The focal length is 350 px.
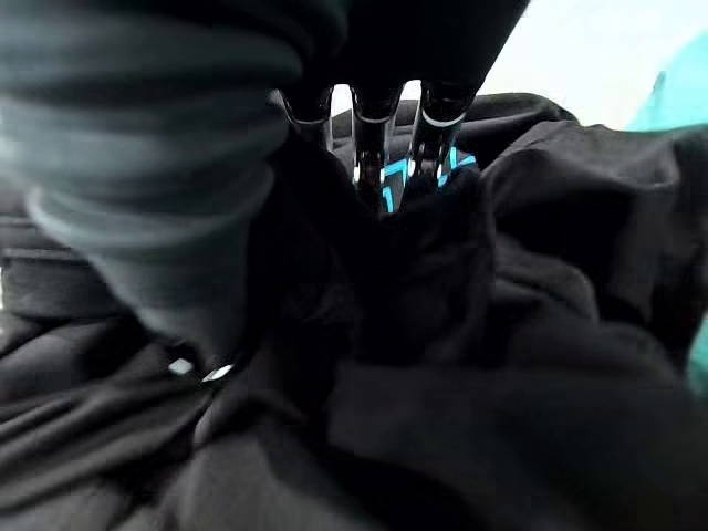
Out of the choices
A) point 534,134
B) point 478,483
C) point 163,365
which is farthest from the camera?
point 534,134

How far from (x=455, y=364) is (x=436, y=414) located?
0.013 m

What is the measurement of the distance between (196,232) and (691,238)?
0.455ft

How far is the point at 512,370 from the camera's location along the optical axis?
7.5 centimetres

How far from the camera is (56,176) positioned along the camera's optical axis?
54mm

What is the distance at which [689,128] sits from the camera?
0.119 meters

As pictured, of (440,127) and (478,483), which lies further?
(440,127)

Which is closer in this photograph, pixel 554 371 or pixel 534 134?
pixel 554 371

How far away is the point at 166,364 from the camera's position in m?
0.090

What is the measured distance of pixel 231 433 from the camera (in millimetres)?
74

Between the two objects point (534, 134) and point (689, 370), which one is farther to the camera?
point (534, 134)

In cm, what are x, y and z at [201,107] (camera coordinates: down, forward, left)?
(-3.0, 6.1, 2.3)

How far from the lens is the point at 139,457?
7.7 cm

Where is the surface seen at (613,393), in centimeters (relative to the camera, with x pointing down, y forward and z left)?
(2.1, 6.5, -5.2)

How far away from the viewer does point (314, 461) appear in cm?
7.0

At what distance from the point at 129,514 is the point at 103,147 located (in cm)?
7.2

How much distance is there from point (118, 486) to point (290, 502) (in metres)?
0.041

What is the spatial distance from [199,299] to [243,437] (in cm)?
3.1

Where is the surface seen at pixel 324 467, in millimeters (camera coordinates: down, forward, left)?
(37, 69, 2)

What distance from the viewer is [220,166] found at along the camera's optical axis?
67mm

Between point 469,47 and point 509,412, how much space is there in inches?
2.81

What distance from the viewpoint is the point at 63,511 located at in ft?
0.241

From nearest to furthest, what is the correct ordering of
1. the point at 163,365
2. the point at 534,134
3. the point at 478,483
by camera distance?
the point at 478,483 < the point at 163,365 < the point at 534,134
